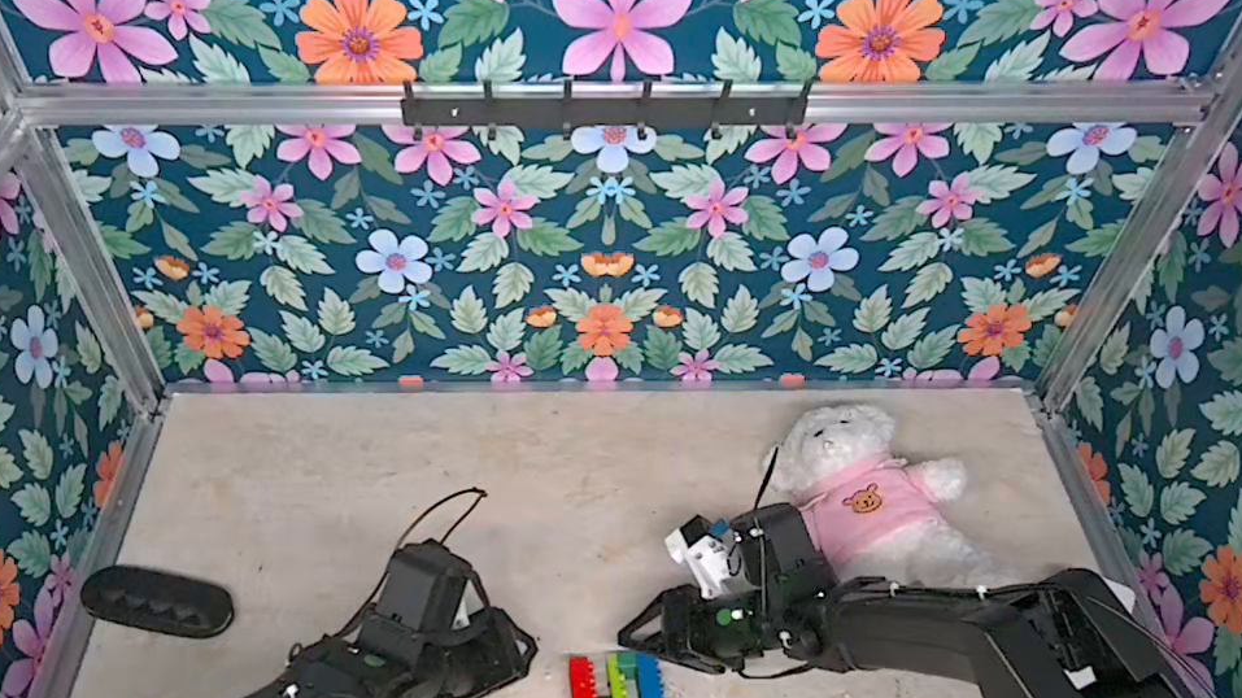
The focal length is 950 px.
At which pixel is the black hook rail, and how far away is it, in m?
(644, 112), 0.936 m
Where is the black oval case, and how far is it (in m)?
(135, 597), 0.988 m
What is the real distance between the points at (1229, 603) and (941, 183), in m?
0.526
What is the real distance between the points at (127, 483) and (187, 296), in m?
0.246
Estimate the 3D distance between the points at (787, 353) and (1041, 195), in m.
0.333
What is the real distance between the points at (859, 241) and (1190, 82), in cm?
33.9
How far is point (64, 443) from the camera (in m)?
1.091
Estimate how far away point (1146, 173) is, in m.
1.026
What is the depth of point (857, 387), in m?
1.256
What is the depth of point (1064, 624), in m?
0.589
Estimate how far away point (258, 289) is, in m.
1.141
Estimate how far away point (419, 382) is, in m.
1.257
